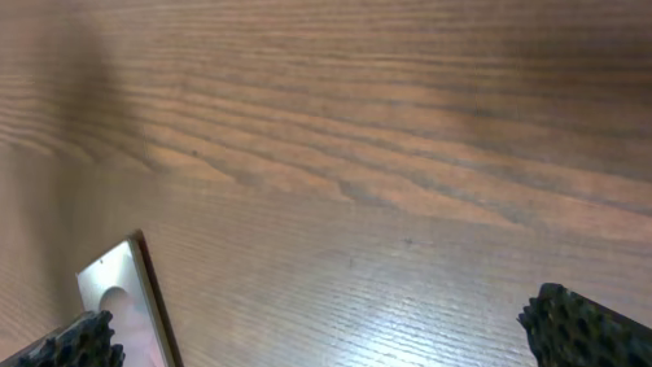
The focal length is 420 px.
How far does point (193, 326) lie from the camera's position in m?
0.300

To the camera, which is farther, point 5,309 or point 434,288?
point 5,309

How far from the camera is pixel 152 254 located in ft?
1.061

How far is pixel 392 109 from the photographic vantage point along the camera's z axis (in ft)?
0.836

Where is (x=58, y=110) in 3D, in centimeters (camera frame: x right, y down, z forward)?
(-25.8, -7.0, 39.1)

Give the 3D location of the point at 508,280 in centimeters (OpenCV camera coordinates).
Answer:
(9.4, 5.0, 22.0)

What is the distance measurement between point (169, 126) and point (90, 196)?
0.348 ft

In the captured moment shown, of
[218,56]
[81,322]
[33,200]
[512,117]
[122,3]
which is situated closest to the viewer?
[81,322]

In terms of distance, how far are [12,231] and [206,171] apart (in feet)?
0.834

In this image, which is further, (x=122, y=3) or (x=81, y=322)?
(x=122, y=3)

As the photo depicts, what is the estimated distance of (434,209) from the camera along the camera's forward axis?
0.784 feet

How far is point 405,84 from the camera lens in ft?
0.831

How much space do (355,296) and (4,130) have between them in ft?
1.377

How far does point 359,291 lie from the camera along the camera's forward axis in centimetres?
25.2

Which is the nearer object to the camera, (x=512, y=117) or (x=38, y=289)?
(x=512, y=117)

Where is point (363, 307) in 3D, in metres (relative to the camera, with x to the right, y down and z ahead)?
(0.022, 0.074, 0.250)

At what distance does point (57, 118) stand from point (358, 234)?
323mm

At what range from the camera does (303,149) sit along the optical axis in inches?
10.90

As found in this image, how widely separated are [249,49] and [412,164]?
148 millimetres

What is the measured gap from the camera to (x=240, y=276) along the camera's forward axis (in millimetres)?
288

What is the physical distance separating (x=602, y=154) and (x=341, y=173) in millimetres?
136

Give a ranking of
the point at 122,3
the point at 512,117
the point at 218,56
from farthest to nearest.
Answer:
the point at 122,3 > the point at 218,56 > the point at 512,117

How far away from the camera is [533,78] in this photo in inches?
8.85
